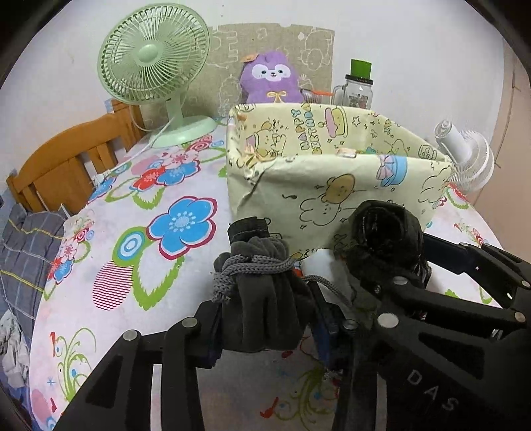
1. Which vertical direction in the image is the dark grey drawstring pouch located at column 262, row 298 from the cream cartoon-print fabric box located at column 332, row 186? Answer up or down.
down
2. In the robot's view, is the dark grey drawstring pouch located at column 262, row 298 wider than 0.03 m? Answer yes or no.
Yes
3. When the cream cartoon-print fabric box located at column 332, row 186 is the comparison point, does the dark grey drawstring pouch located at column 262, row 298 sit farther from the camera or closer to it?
closer
